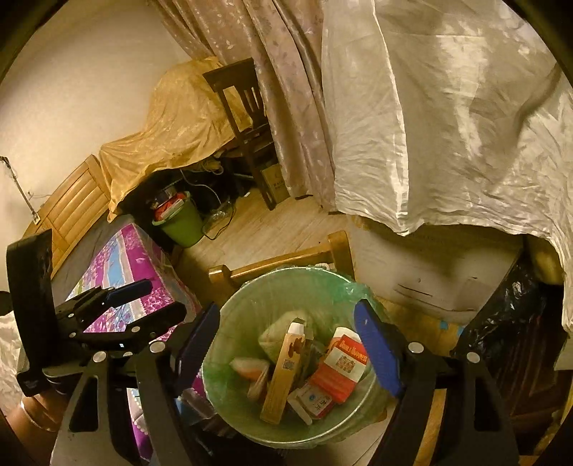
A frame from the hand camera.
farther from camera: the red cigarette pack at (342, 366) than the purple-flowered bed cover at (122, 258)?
No
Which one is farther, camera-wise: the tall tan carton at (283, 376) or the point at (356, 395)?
The tall tan carton at (283, 376)
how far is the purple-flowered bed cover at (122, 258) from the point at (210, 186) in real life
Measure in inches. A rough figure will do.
38 inches
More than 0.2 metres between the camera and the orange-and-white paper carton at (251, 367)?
Yes
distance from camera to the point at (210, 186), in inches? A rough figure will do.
59 inches
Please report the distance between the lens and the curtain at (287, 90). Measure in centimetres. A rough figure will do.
89 centimetres
